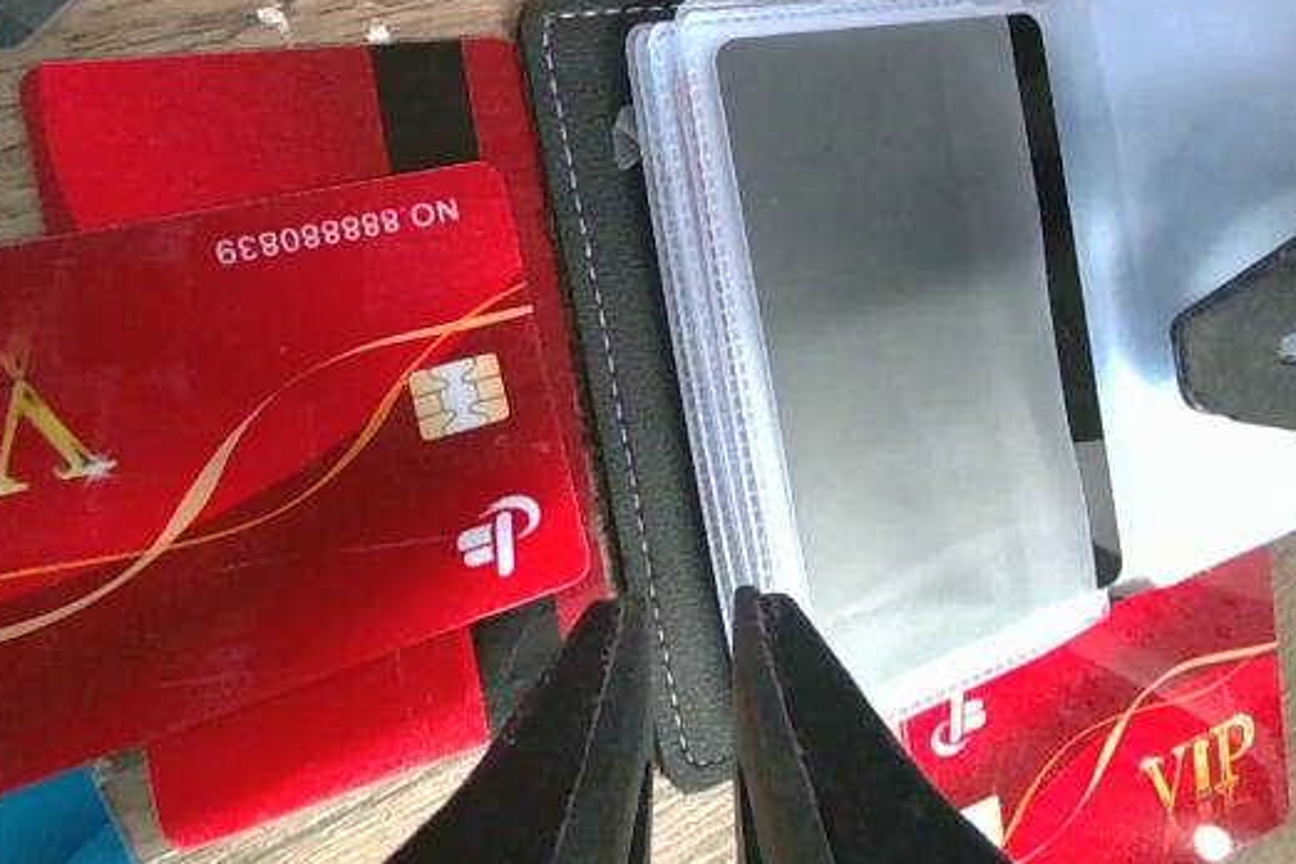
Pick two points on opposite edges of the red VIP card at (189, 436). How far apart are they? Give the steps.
Real size: about 5.4 cm
Opposite edges: (152, 225), (238, 707)
Size in pixels = sqrt((238 - 152)^2 + (707 - 225)^2) = 490 px
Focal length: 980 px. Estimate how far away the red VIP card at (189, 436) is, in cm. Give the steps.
Distance from the camera = focal length * real size / size in pixels = 980 * 5.4 / 490 = 10.8 cm
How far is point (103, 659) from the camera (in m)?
0.101
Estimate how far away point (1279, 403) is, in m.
0.143
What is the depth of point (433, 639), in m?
0.116
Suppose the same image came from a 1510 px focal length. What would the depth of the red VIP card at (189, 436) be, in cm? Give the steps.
Distance from the camera = focal length * real size / size in pixels = 1510 * 5.4 / 490 = 16.6 cm
